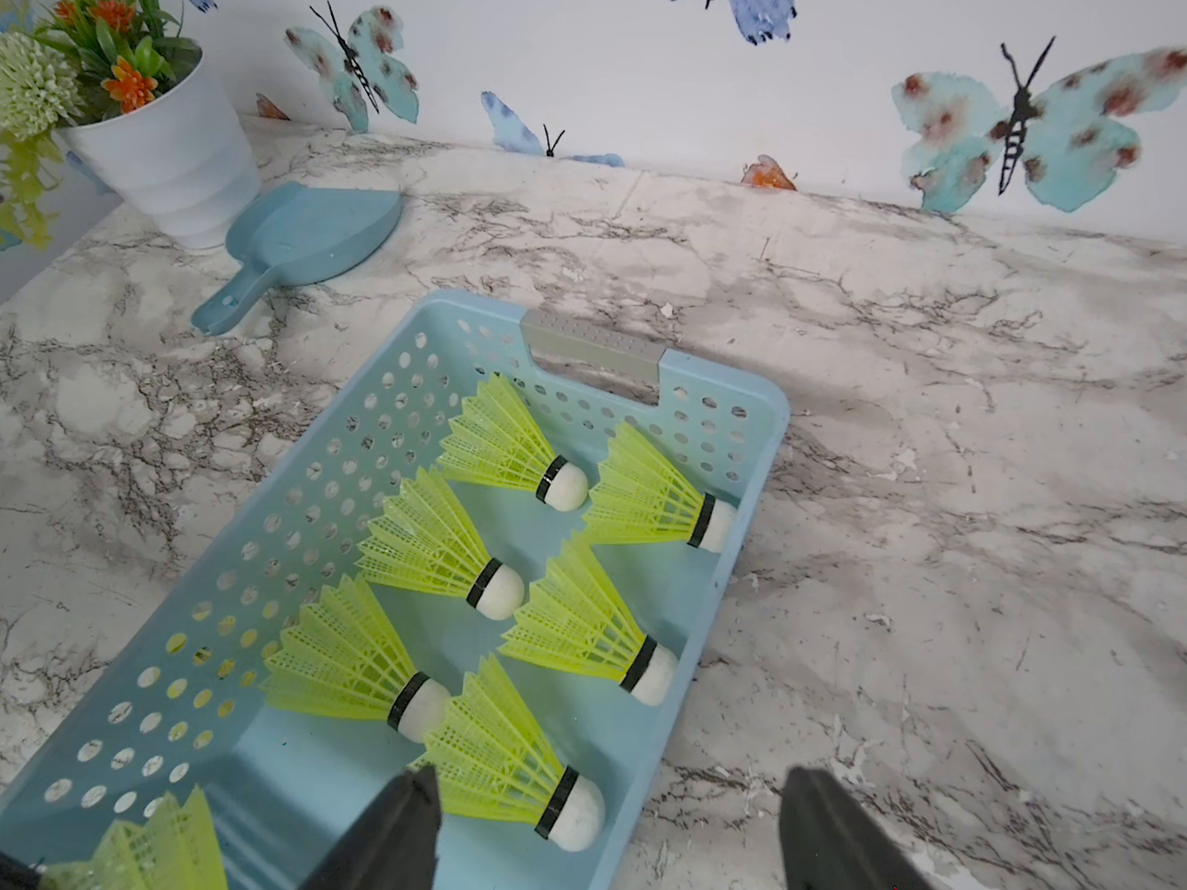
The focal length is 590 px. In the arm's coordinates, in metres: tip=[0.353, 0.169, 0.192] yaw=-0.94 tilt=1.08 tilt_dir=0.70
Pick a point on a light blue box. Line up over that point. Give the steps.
Light blue box: at (259, 546)
Where the gripper would land: (651, 878)
Gap right in the picture ≈ -0.172 m
Gap up in the picture ≈ 0.116 m
Picture right, in the arm's axes = (cos(yaw), sin(yaw)) = (cos(-0.94), sin(-0.94)) = (0.590, -0.808)
Picture up, in the arm's axes = (-sin(yaw), cos(yaw)) = (0.808, 0.590)
Move = gap right × picture right + gap up × picture up = -0.172 × (0.590, -0.808) + 0.116 × (0.808, 0.590) = (-0.008, 0.207) m
New position = tip + move = (0.353, 0.169) + (-0.008, 0.207) = (0.345, 0.376) m
Distance to move = √((-0.008)² + 0.207²) = 0.207 m
Lined up before the move (within 0.02 m)? 0.207 ≥ 0.02, so no
